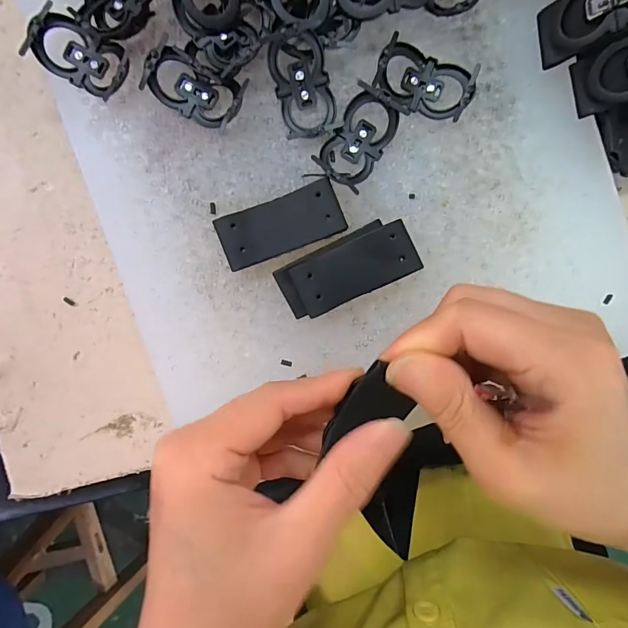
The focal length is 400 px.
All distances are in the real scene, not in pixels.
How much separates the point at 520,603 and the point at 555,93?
0.26 metres

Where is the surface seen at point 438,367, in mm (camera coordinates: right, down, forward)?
(45, 19, 143)

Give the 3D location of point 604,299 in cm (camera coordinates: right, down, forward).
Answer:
(15.0, -0.7, 20.6)

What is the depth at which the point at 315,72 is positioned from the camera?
195 millimetres

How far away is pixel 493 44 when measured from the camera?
0.20m

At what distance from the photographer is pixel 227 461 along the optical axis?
0.14 m

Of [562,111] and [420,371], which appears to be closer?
[420,371]

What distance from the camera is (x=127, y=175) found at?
203 mm

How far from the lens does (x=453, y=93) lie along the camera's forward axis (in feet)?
0.66

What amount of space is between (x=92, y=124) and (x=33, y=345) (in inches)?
4.93

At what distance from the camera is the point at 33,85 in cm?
22.1

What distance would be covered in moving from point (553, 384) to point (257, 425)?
99 mm

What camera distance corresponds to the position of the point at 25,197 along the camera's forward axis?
220 mm

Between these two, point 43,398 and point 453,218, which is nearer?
point 453,218

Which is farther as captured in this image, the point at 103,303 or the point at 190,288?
the point at 103,303

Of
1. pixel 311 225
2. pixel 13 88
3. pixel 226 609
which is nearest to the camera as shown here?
pixel 226 609

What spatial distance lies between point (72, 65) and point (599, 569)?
1.292 ft

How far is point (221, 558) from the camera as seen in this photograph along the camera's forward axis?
12.8 centimetres

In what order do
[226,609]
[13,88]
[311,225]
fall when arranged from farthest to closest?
[13,88] → [311,225] → [226,609]

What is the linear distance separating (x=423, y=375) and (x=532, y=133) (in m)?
0.15

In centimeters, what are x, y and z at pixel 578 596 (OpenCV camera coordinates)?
(13.5, 14.4, 20.3)

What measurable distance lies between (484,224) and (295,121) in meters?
0.11

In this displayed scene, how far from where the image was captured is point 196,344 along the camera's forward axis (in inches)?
8.13
